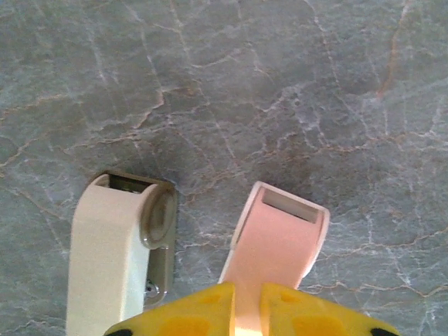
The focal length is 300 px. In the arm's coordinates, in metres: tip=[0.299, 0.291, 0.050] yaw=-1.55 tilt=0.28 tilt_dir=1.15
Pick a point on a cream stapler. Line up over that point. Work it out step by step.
Cream stapler: at (104, 271)
Going straight down, the gripper lands at: (251, 296)
Gap right in the image ≈ -0.051 m
Gap up in the image ≈ 0.003 m
Image right, in the arm's axes = (cos(yaw), sin(yaw)) = (cos(-1.55), sin(-1.55)) = (0.021, -1.000)
Image up, in the arm's axes = (-sin(yaw), cos(yaw)) = (1.000, 0.021)
Move = gap right * image right + gap up * image up = -0.051 * (0.021, -1.000) + 0.003 * (1.000, 0.021) = (0.002, 0.051) m
Target = tip + move = (0.299, 0.291) + (0.002, 0.051) = (0.301, 0.342) m
Length of the move = sqrt(0.002^2 + 0.051^2) = 0.051 m
Lined up before the move (within 0.02 m)? 0.051 >= 0.02, so no
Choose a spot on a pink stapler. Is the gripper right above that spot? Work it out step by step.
Pink stapler: at (279, 236)
Going straight down, the gripper lands at: (251, 296)
Gap right in the image ≈ 0.007 m
Gap up in the image ≈ 0.019 m
Image right, in the arm's axes = (cos(yaw), sin(yaw)) = (cos(-1.55), sin(-1.55)) = (0.021, -1.000)
Image up, in the arm's axes = (-sin(yaw), cos(yaw)) = (1.000, 0.021)
Move = gap right * image right + gap up * image up = 0.007 * (0.021, -1.000) + 0.019 * (1.000, 0.021) = (0.019, -0.007) m
Target = tip + move = (0.299, 0.291) + (0.019, -0.007) = (0.318, 0.284) m
Length of the move = sqrt(0.019^2 + (-0.007)^2) = 0.02025 m
Lined up (within 0.02 m)? 0.02025 >= 0.02, so no
